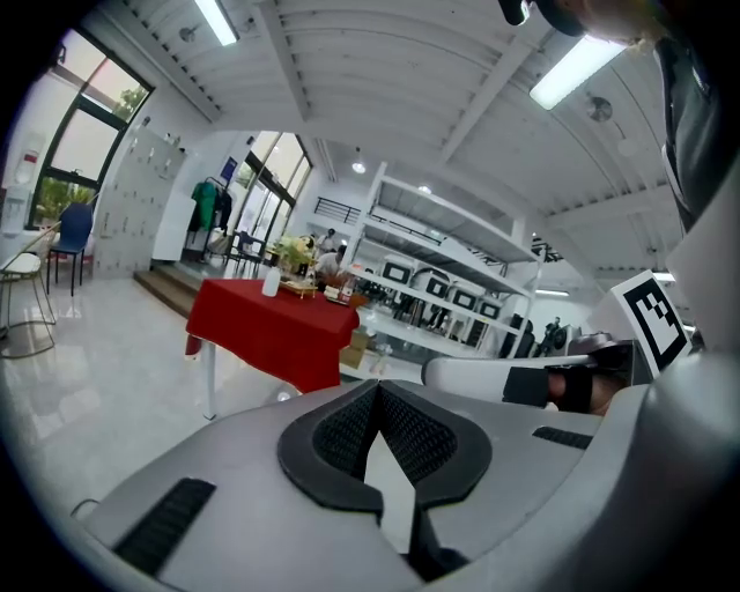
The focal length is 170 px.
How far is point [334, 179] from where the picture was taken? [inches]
245.4 inches
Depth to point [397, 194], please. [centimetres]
149.3 centimetres
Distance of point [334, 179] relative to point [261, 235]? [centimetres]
371.0 centimetres
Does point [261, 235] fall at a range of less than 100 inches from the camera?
no
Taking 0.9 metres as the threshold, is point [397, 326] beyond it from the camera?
yes
